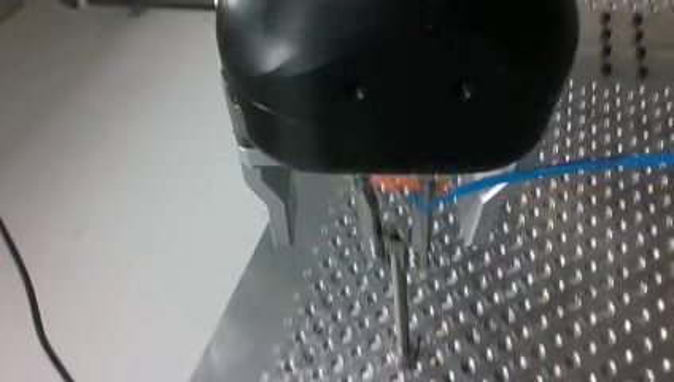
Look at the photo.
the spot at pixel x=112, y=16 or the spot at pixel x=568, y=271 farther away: The spot at pixel x=112, y=16
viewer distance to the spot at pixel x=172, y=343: 1130 mm
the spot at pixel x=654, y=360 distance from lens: 289 mm
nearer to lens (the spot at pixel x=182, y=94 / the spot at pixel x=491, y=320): The spot at pixel x=491, y=320
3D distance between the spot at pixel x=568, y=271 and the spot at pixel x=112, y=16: 2371 mm
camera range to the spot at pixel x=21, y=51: 2099 mm
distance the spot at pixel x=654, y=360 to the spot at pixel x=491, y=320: 94 mm
